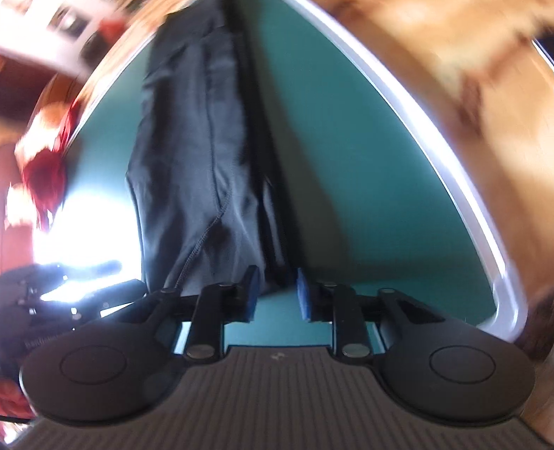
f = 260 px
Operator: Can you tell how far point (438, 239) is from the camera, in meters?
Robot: 0.141 meters
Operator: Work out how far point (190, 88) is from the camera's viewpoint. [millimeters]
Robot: 247 millimeters
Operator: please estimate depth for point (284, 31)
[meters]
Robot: 0.215 meters
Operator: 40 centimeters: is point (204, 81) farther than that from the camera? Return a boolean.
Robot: False
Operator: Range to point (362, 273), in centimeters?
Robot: 16.2 centimeters
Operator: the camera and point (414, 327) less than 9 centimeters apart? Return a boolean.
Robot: True
